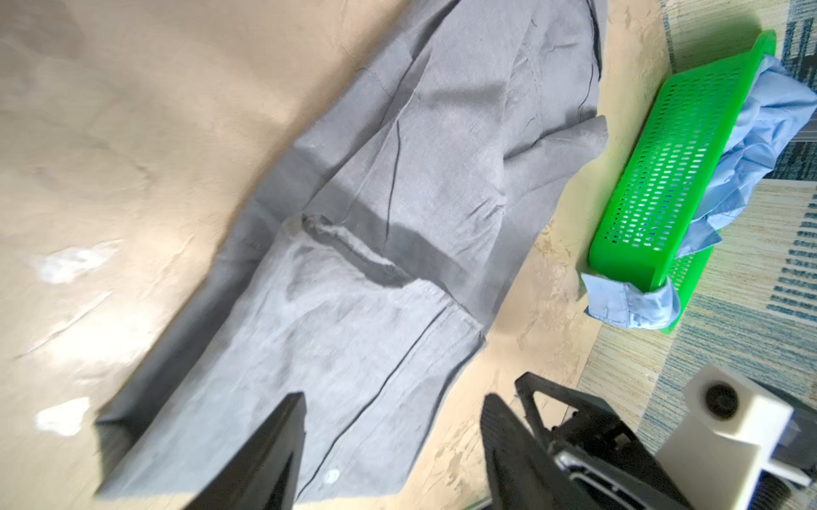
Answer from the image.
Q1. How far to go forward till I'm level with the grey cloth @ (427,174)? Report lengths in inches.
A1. 5.0 in

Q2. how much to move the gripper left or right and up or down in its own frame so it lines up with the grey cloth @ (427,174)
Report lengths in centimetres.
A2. right 2.5 cm, then up 4.3 cm

